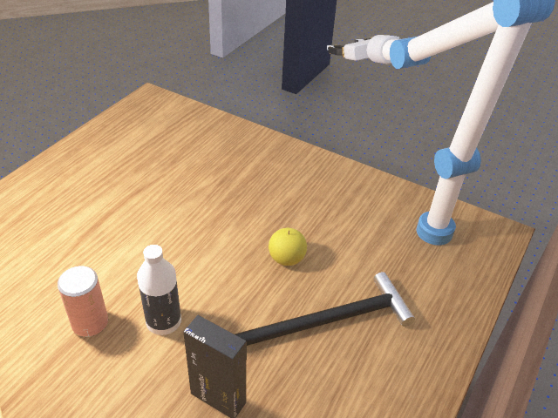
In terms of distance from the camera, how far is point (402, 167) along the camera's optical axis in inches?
93.30

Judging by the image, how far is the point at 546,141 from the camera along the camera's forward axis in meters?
2.539

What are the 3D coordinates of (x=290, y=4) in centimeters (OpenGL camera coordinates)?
(4.9, 86.8, -247.4)

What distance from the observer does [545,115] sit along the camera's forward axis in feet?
8.816

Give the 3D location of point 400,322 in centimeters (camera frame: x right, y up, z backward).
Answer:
(21.7, -20.4, -105.7)

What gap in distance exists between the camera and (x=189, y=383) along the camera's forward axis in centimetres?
92.2

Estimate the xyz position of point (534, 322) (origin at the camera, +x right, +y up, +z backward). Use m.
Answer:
(0.349, -0.156, -0.819)

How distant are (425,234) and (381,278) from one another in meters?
0.163

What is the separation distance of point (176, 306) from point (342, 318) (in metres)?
0.297

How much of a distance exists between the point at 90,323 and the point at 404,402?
21.32 inches

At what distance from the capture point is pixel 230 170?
53.95 inches

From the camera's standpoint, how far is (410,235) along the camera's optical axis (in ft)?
4.056

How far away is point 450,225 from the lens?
1214 millimetres

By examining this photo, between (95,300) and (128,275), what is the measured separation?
0.520ft

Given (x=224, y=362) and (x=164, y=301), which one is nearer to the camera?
(x=224, y=362)

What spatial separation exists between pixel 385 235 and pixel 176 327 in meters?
0.480

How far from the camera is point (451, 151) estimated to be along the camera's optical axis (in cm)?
108.5

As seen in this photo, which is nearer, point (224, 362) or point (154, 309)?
point (224, 362)

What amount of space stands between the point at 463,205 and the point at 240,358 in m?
0.710

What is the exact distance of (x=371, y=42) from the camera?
126.0 centimetres
